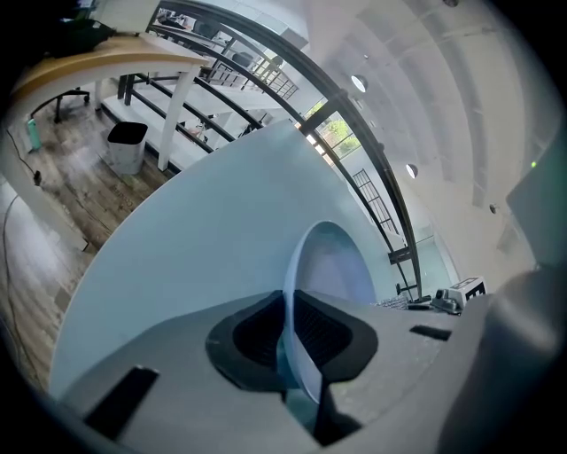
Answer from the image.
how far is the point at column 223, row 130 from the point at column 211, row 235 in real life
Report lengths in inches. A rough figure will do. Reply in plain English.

The segment joining the point at column 211, row 235 and the point at column 223, row 130 has a length of 34 in.

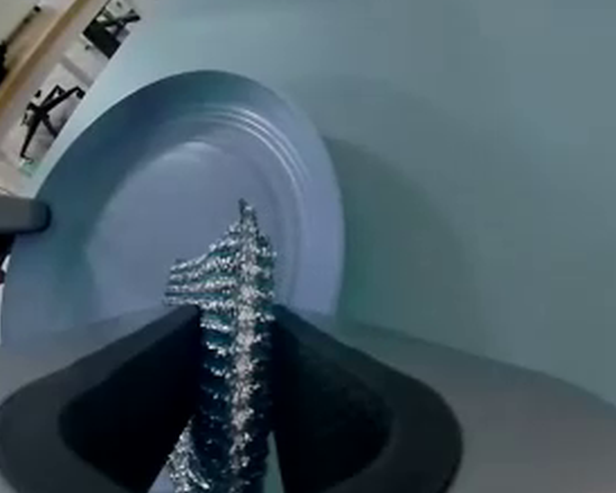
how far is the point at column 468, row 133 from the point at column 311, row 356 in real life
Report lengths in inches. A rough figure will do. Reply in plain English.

The segment joining the point at column 311, row 356 and the point at column 468, row 133 has a length of 5 in.

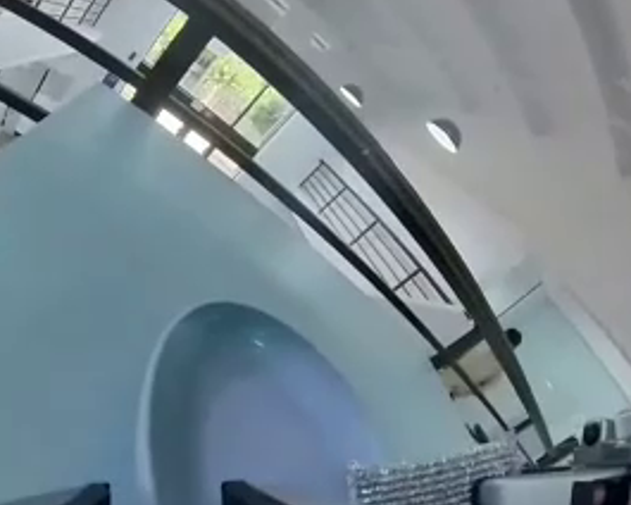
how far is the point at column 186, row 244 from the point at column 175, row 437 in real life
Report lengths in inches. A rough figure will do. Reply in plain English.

The segment joining the point at column 175, row 437 and the point at column 186, row 244 has a length of 9 in.

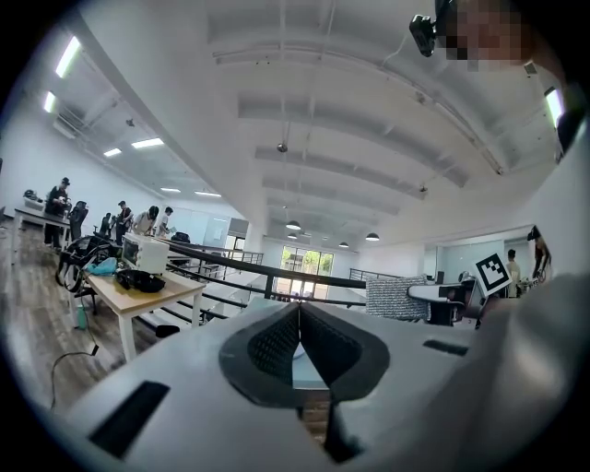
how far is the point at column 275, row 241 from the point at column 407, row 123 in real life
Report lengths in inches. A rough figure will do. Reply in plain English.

The segment joining the point at column 407, row 123 and the point at column 275, row 241 has a length of 258 in.

